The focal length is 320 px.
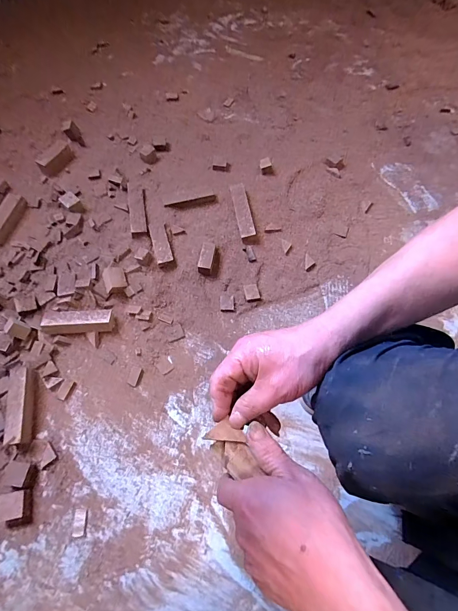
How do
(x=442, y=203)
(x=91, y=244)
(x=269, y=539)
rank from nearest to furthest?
(x=269, y=539) < (x=91, y=244) < (x=442, y=203)

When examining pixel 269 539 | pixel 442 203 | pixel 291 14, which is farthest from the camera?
pixel 291 14

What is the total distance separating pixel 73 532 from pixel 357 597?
511mm

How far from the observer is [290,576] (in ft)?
0.71

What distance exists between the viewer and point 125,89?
93.6 cm

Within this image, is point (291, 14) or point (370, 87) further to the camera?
point (291, 14)

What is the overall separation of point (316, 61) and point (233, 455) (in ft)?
4.19

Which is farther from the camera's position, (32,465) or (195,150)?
(195,150)

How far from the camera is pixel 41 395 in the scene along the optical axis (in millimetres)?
609

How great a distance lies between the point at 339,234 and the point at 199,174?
39.0 centimetres

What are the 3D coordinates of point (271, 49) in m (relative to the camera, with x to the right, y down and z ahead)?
(0.141, -0.857, 1.069)

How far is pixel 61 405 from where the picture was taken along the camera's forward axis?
608mm

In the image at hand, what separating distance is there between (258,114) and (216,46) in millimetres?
337

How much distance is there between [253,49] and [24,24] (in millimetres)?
760

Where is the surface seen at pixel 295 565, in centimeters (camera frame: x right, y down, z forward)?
(4.4, 17.2, 21.4)

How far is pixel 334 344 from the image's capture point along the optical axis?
28.3cm

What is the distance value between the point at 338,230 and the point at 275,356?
0.61 meters

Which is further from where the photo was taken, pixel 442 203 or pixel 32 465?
pixel 442 203

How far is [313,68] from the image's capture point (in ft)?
3.50

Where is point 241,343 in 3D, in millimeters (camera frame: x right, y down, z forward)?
(12, 35, 292)

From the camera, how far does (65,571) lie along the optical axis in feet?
1.66

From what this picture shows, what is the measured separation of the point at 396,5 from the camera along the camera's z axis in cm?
120.2

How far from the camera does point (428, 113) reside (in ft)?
3.30
